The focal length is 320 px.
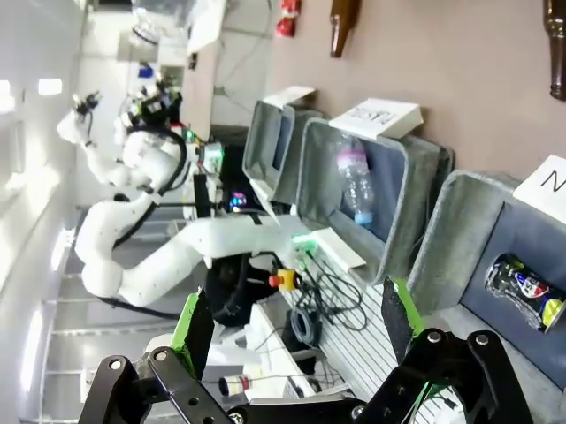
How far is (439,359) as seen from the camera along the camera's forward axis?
8.4 cm

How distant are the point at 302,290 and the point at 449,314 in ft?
2.32

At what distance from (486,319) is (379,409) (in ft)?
1.11

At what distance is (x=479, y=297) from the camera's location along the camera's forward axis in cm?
32.7

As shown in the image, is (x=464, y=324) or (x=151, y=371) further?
(x=464, y=324)

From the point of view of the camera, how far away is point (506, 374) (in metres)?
0.07

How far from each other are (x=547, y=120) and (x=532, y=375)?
0.883 feet

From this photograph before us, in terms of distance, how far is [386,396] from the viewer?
70mm

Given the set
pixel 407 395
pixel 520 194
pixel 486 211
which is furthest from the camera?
pixel 486 211

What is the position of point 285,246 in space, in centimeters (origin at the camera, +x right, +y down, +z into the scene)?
(2.3, 7.5, 98.9)

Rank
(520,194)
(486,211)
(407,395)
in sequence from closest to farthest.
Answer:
(407,395), (520,194), (486,211)

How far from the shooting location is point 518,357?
26.0cm

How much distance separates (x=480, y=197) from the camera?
288mm

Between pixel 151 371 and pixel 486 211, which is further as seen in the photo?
pixel 486 211

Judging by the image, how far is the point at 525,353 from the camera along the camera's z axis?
0.26 meters

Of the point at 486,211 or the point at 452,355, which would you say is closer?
the point at 452,355

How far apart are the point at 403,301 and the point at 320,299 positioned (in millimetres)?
842

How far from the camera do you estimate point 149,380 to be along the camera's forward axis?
0.09 meters

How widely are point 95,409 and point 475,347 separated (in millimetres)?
113

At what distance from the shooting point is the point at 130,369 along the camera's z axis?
0.289 feet

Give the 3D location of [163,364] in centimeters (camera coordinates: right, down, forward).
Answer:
(-3.6, 4.4, 8.9)

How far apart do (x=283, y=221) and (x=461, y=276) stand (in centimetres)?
66.4

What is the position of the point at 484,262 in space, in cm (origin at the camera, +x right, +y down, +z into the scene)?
(24.0, 4.8, 32.1)
